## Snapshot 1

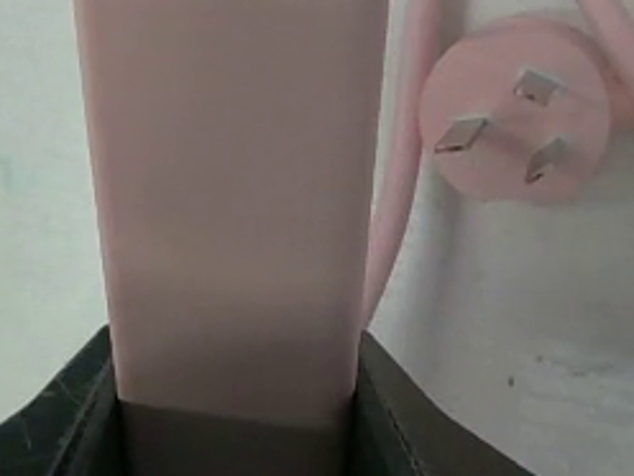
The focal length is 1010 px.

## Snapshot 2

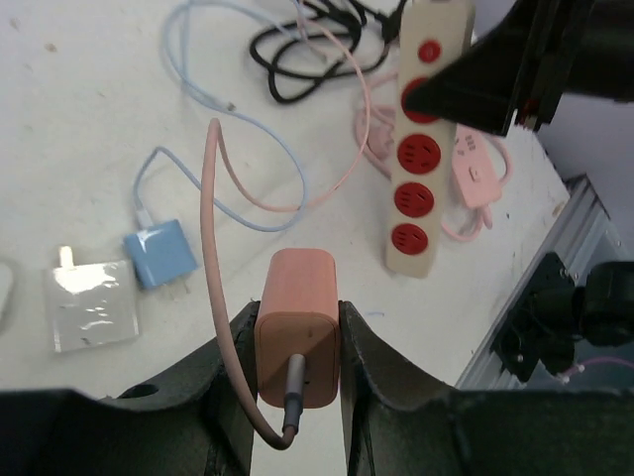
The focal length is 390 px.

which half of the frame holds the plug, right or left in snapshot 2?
Left
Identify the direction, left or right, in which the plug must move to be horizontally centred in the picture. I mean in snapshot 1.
Left
